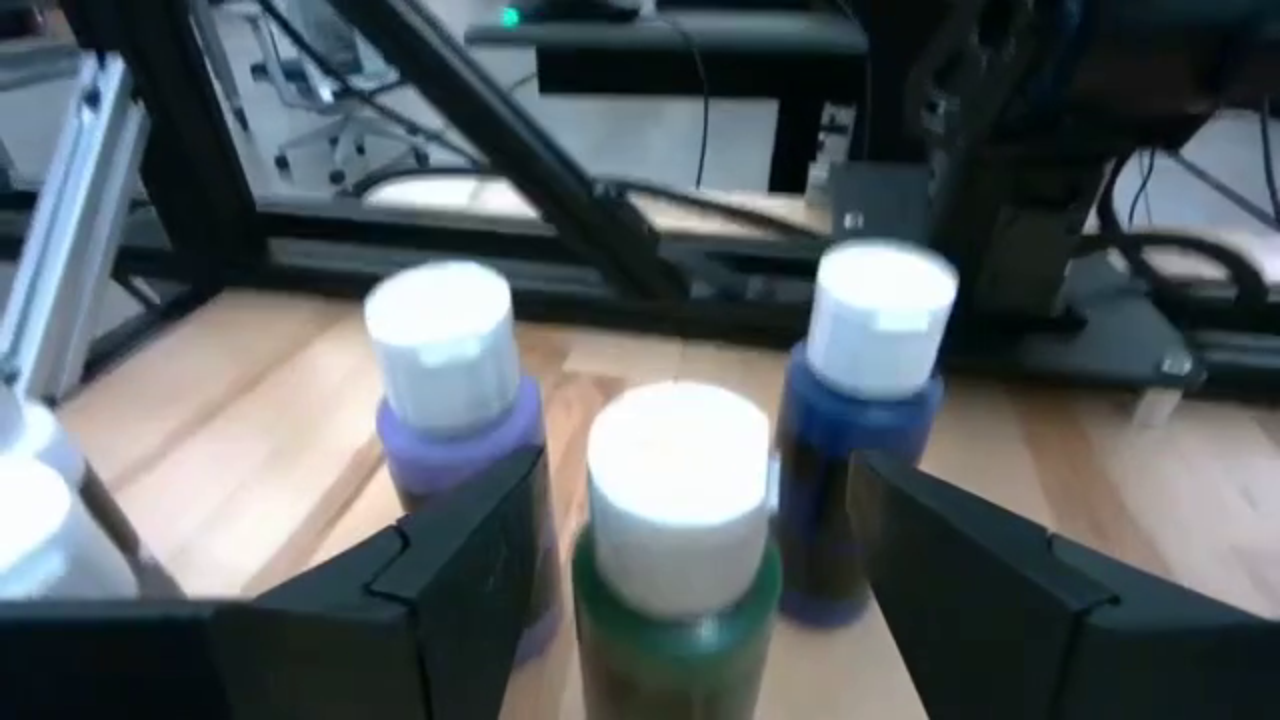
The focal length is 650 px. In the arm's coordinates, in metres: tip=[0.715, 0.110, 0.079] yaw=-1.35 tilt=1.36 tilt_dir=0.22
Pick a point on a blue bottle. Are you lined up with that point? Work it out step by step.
Blue bottle: at (865, 429)
Where the gripper would land if lowered straight down: (703, 474)
Error right in the image ~ 0.035 m
Error up in the image ~ 0.025 m
Image right, in the arm's axes = (cos(yaw), sin(yaw)) = (cos(-1.35), sin(-1.35)) = (0.219, -0.976)
Image up, in the arm's axes = (-sin(yaw), cos(yaw)) = (0.976, 0.219)
Move = error right * image right + error up * image up = 0.035 * (0.219, -0.976) + 0.025 * (0.976, 0.219) = (0.032, -0.029) m
Goal = tip + move = (0.715, 0.110) + (0.032, -0.029) = (0.747, 0.081) m
Distance to move = sqrt(0.032**2 + (-0.029)**2) = 0.043 m
Lined up (within 0.02 m)? 0.043 >= 0.02, so no
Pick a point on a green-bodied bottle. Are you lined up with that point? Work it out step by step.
Green-bodied bottle: at (679, 525)
Where the gripper would land if lowered straight down: (703, 474)
Error right in the image ~ -0.006 m
Error up in the image ~ -0.023 m
Image right, in the arm's axes = (cos(yaw), sin(yaw)) = (cos(-1.35), sin(-1.35)) = (0.219, -0.976)
Image up, in the arm's axes = (-sin(yaw), cos(yaw)) = (0.976, 0.219)
Move = error right * image right + error up * image up = -0.006 * (0.219, -0.976) + (-0.023) * (0.976, 0.219) = (-0.024, 0.001) m
Goal = tip + move = (0.715, 0.110) + (-0.024, 0.001) = (0.691, 0.111) m
Distance to move = sqrt((-0.024)**2 + 0.001**2) = 0.024 m
Lined up (within 0.02 m)? 0.024 >= 0.02, so no
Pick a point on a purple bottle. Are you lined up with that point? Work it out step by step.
Purple bottle: at (451, 409)
Where the gripper would land if lowered straight down: (703, 474)
Error right in the image ~ -0.046 m
Error up in the image ~ 0.014 m
Image right, in the arm's axes = (cos(yaw), sin(yaw)) = (cos(-1.35), sin(-1.35)) = (0.219, -0.976)
Image up, in the arm's axes = (-sin(yaw), cos(yaw)) = (0.976, 0.219)
Move = error right * image right + error up * image up = -0.046 * (0.219, -0.976) + 0.014 * (0.976, 0.219) = (0.004, 0.048) m
Goal = tip + move = (0.715, 0.110) + (0.004, 0.048) = (0.719, 0.158) m
Distance to move = sqrt(0.004**2 + 0.048**2) = 0.048 m
Lined up (within 0.02 m)? 0.048 >= 0.02, so no
